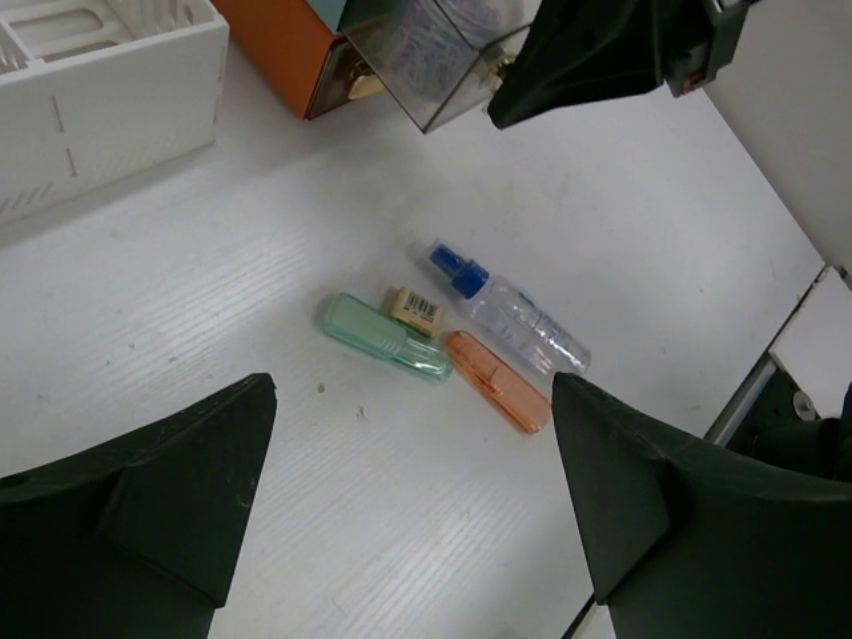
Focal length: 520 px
### Is the width of the bottle @ x=498, y=305 greater than 3 in?
no

### Camera directions only: what left/right, up/down and forward/back move takes the small eraser @ x=413, y=309 to the bottle @ x=498, y=305?
right by 2.2 in, up by 0.1 in, forward by 1.0 in

